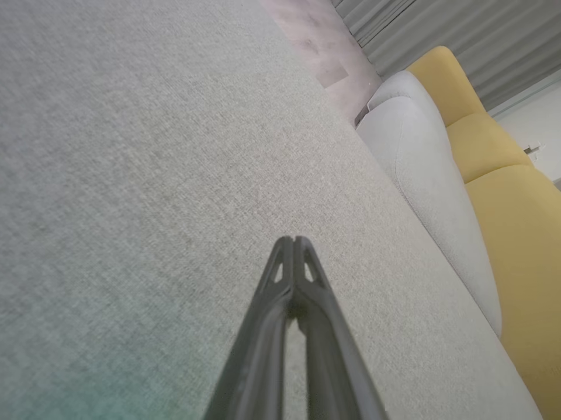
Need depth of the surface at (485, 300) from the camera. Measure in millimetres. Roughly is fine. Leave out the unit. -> 651
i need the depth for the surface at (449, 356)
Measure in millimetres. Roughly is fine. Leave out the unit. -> 242
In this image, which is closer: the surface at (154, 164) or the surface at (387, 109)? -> surface at (154, 164)
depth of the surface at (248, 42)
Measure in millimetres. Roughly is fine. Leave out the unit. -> 260
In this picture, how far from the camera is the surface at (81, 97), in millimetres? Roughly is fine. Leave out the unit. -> 126
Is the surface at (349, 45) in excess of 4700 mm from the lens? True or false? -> false
